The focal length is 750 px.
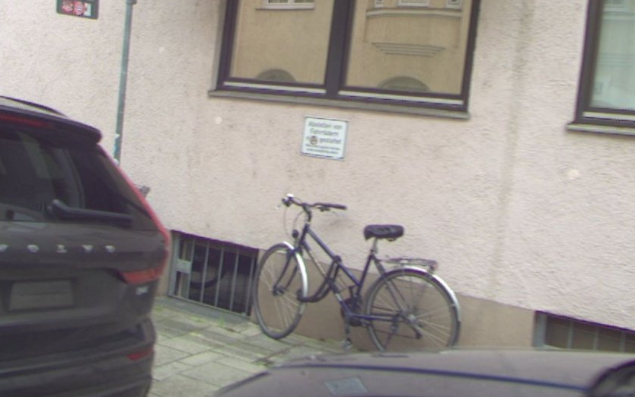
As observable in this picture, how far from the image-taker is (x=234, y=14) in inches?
251

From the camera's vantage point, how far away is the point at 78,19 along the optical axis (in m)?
6.67

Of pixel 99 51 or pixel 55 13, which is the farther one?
pixel 55 13

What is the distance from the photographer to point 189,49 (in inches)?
257

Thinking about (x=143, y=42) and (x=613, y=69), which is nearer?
(x=613, y=69)

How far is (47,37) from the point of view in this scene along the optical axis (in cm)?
742

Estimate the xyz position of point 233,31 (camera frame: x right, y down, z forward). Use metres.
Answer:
(-0.72, -1.37, 6.34)

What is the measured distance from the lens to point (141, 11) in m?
6.74

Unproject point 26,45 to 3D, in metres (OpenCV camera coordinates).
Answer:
(-3.00, -1.52, 7.58)

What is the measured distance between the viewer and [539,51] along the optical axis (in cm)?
505

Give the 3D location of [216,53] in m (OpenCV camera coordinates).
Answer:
(-0.87, -1.20, 6.40)

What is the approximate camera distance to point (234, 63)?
6471 mm

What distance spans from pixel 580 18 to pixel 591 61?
0.91 ft

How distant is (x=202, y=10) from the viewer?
6.44 meters

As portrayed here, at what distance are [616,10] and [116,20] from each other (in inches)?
166

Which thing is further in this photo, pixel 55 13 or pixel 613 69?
pixel 55 13

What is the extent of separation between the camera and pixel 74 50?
711 cm

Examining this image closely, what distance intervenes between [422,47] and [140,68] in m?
12.1

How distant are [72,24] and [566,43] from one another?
453cm

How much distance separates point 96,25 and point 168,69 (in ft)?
2.72

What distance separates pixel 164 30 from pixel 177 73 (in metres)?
0.42

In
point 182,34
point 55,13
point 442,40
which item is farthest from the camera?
point 442,40

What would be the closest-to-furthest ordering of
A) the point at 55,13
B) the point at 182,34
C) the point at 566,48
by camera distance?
1. the point at 566,48
2. the point at 182,34
3. the point at 55,13
